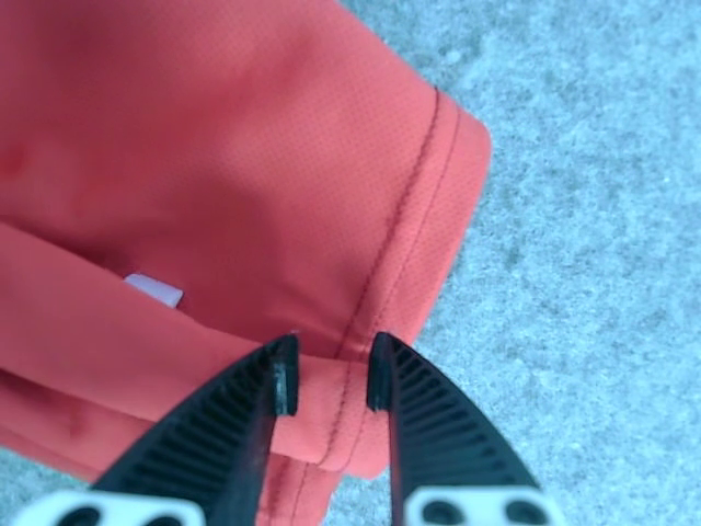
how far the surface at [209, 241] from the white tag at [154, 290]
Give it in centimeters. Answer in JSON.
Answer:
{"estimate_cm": 2.1}
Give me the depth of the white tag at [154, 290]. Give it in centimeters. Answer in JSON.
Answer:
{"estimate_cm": 14.1}
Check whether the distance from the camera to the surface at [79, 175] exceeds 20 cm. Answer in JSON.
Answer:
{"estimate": false}
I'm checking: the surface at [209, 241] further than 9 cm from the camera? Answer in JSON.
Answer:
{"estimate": true}
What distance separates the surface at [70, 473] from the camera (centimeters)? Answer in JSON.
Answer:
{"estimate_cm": 14.4}
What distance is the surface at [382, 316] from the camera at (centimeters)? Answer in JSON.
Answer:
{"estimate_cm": 13.8}
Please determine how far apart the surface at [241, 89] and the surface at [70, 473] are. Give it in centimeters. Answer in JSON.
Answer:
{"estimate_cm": 11.9}
